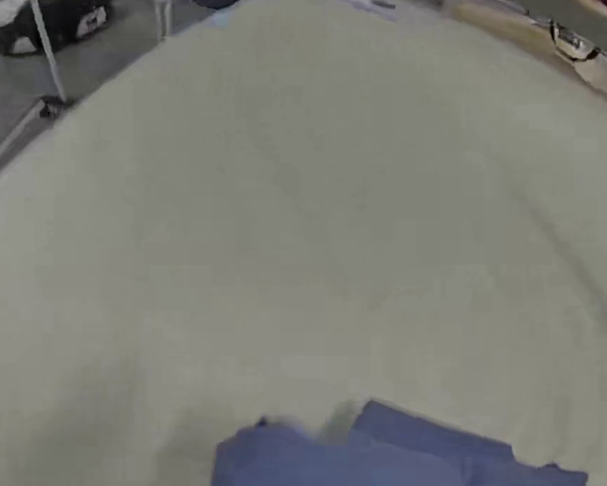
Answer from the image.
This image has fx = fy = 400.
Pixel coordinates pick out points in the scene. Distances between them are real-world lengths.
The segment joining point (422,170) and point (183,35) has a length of 411mm.
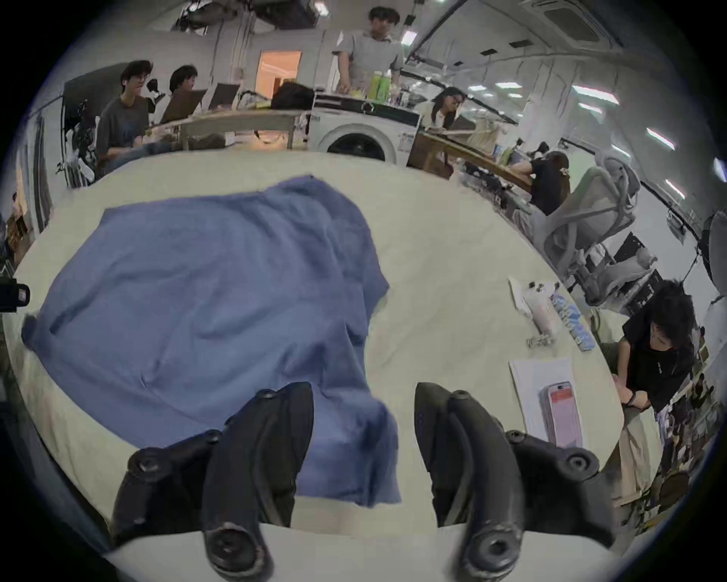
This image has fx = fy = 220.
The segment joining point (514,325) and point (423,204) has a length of 377mm.
